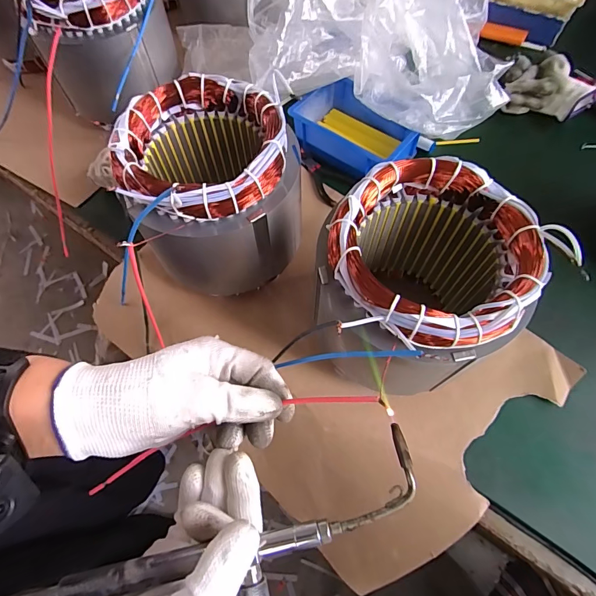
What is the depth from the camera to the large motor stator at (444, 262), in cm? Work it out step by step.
Edge pixels: (429, 158), (429, 391)
Actual size parallel to the image plane ≈ 19.5 cm
Size in pixels = 391 - 158 = 233 px
Focal length ≈ 390 px
Distance from the camera = focal length × actual size / size in pixels = 390 × 19.5 / 233 = 32.6 cm
